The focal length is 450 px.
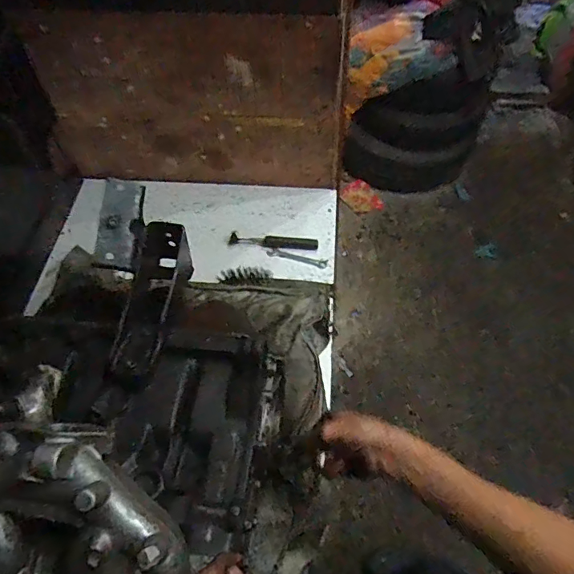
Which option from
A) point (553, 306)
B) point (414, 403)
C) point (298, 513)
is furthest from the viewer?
point (553, 306)

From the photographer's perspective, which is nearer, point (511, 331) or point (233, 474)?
point (233, 474)

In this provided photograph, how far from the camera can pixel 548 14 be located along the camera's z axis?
2108 mm

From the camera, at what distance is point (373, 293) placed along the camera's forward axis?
5.139 feet

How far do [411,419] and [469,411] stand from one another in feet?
0.554

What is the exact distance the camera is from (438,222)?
1.807 meters

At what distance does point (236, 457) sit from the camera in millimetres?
466

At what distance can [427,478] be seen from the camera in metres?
0.442

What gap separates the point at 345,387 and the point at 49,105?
1.057 metres

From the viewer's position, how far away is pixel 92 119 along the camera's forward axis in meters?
0.861

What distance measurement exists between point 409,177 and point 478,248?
15.15 inches

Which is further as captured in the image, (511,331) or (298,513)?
(511,331)

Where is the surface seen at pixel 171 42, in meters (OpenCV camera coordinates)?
(-0.188, -0.400, 0.742)

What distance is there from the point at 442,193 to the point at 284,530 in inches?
61.20

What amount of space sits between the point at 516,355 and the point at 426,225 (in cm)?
58.6

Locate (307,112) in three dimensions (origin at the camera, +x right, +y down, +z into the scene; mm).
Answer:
(37, -316, 821)

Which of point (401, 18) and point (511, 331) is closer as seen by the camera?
point (401, 18)

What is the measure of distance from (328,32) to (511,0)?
1136 mm

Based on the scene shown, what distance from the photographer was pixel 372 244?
169.3 cm

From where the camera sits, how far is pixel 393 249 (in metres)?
1.689

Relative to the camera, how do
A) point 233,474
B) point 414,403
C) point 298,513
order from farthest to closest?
point 414,403 → point 298,513 → point 233,474

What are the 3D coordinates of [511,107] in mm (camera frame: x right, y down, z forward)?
(1045, -835, 2115)

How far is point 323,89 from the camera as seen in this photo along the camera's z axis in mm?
777
